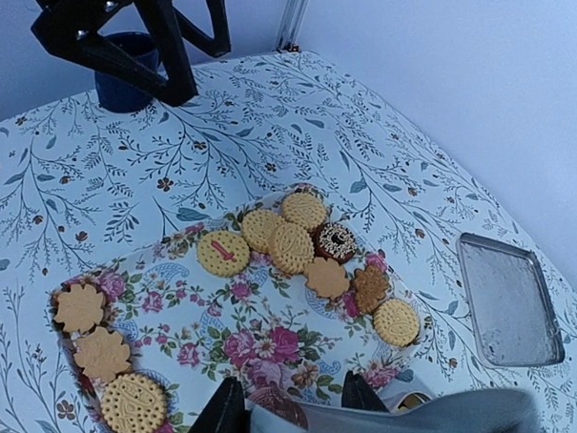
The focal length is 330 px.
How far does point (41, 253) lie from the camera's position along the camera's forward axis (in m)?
0.24

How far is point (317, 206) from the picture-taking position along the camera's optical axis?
34.5 cm

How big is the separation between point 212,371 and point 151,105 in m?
0.35

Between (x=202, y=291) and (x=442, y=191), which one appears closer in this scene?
(x=202, y=291)

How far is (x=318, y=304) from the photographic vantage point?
11.26 inches

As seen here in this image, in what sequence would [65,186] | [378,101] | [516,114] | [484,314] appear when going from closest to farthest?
1. [65,186]
2. [484,314]
3. [516,114]
4. [378,101]

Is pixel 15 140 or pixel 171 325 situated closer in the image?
pixel 171 325

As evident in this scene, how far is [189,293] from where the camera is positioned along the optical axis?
260 millimetres

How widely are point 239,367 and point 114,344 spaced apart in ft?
0.32

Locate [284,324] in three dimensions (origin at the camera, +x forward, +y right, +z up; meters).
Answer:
(0.265, -0.003, -0.092)

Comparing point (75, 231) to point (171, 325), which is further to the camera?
point (75, 231)

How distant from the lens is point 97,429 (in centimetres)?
16.1

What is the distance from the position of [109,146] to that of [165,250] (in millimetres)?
167

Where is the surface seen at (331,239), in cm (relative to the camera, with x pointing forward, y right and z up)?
(31.6, 4.2, -2.3)

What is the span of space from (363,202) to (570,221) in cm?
38.9

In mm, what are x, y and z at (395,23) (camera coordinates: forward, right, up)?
(505, 197, 356)

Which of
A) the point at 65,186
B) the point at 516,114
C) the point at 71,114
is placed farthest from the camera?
the point at 516,114

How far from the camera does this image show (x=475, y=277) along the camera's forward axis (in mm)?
359

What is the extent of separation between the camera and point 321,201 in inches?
14.00

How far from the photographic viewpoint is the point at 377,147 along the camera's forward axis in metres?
0.48

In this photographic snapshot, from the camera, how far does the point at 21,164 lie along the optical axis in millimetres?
287

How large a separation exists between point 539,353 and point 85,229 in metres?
0.55

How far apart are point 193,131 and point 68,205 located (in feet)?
0.59
